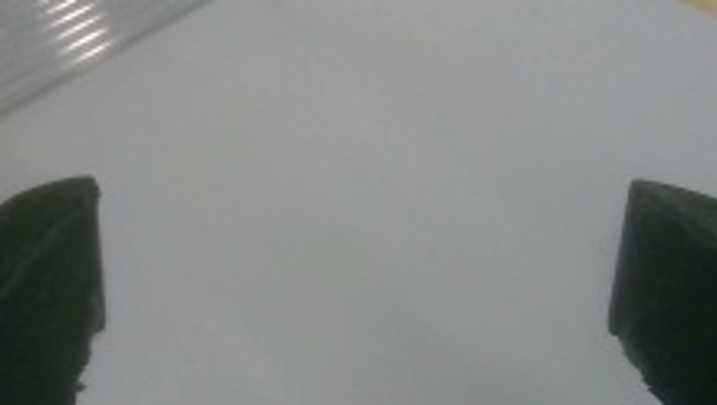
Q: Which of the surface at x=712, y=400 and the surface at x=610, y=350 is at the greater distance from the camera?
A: the surface at x=610, y=350
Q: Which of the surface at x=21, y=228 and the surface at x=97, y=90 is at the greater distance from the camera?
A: the surface at x=97, y=90
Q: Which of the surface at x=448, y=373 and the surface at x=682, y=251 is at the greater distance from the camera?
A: the surface at x=448, y=373
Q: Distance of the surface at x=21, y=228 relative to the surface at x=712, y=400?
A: 80 mm
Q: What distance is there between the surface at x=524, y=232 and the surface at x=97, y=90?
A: 183 mm
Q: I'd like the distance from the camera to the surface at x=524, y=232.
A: 254 mm
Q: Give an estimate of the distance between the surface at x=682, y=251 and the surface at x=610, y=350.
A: 150 mm
